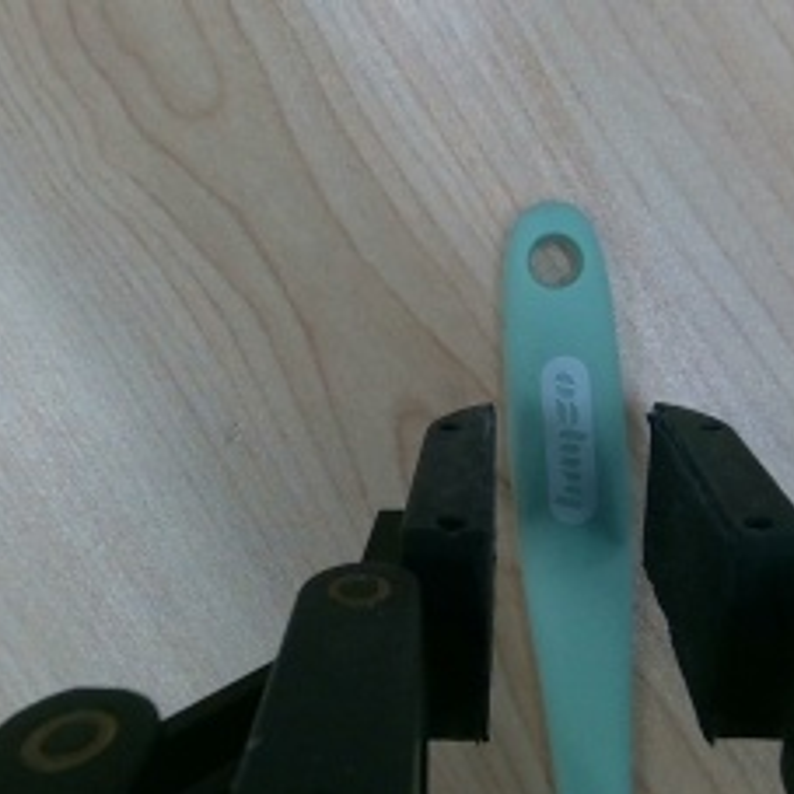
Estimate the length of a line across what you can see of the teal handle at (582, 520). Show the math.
Physical size ≈ 1.5 cm
Opposite edges: (517, 526), (632, 516)
Apparent size = √((632 - 517)² + (526 - 516)²) = 115 px
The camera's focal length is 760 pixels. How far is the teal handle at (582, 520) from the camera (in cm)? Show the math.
Depth = focal length × physical size / apparent size = 760 × 1.5 / 115 = 9.9 cm
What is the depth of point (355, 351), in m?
0.118
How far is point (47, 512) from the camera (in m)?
0.120
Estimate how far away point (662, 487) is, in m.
0.091
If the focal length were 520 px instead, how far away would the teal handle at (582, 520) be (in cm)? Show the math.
Depth = focal length × physical size / apparent size = 520 × 1.5 / 115 = 6.8 cm
